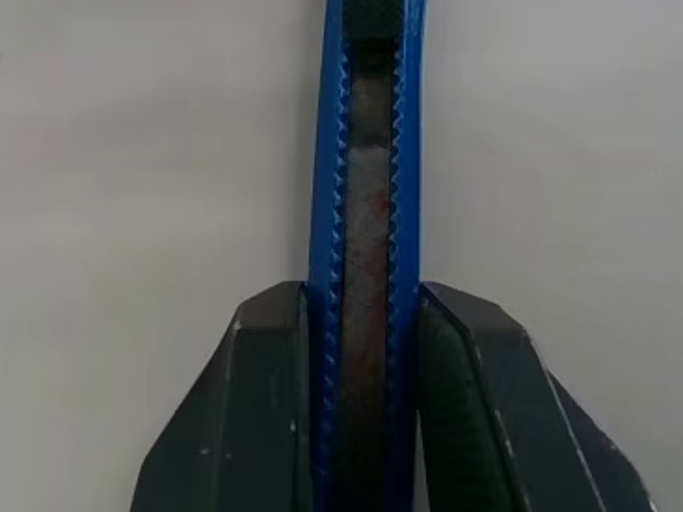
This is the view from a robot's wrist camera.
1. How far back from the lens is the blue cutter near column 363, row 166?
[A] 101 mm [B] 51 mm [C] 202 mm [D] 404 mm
A
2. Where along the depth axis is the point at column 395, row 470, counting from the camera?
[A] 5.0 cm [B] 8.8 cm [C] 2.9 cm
B
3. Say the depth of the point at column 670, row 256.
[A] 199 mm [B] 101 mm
B
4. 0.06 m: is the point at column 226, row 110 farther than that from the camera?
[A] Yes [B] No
A
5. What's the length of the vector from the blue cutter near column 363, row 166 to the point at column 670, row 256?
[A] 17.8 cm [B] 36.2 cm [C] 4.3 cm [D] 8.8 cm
C
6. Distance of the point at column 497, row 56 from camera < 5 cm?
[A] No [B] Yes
A
